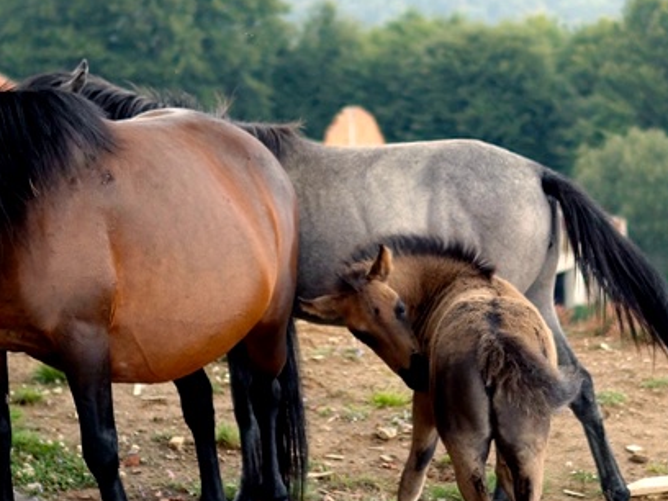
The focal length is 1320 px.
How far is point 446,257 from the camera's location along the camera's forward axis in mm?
4856

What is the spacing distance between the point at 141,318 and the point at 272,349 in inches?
35.0

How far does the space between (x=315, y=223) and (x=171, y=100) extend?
0.92 m

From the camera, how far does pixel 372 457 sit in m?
6.26

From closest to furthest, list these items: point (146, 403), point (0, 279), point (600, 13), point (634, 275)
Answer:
point (0, 279) < point (634, 275) < point (146, 403) < point (600, 13)

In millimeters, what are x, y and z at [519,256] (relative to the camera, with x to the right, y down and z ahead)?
(801, 25, 5653)

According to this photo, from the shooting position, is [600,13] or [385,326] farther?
[600,13]

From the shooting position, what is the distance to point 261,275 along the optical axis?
4635 millimetres

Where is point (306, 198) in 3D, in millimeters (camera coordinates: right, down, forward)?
(-119, -228, 5837)

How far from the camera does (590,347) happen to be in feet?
27.4

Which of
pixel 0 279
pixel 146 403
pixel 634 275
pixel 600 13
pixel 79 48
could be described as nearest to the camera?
pixel 0 279

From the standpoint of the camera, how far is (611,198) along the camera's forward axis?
41017 millimetres

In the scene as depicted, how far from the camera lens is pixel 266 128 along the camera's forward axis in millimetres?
5883

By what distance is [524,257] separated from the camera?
223 inches

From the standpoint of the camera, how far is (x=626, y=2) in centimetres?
5118

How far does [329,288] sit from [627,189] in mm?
36078

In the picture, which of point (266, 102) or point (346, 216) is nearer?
point (346, 216)

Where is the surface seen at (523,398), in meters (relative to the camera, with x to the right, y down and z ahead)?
(0.58, 0.46, 4.04)

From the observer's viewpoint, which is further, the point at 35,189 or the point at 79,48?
the point at 79,48

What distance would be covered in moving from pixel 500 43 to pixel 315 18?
9098 mm

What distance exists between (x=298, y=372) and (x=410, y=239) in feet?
3.01

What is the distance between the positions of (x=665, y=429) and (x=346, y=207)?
219cm

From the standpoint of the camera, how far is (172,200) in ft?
14.2
